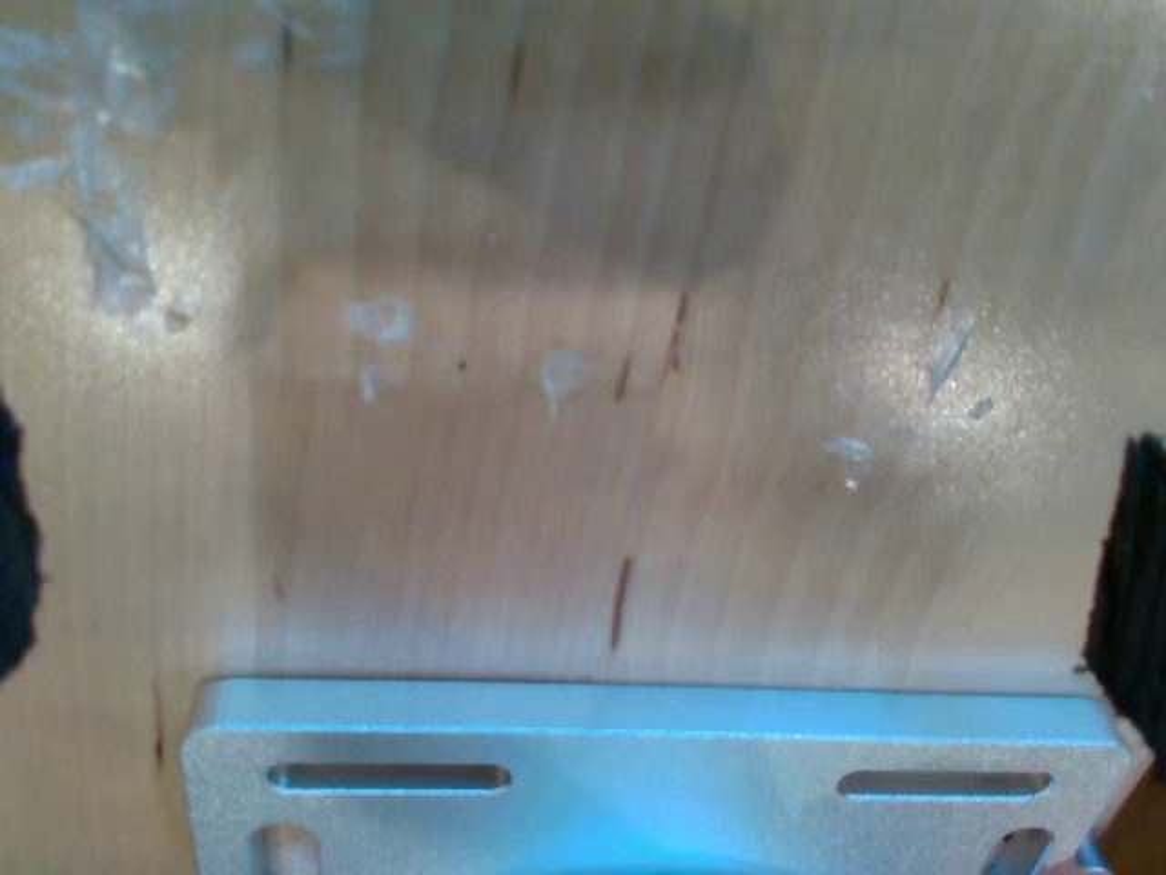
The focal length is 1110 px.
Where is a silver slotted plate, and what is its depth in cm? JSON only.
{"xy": [640, 775], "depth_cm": 13.8}
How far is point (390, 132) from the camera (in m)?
0.091
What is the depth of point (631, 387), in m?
0.108
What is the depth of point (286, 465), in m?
0.111
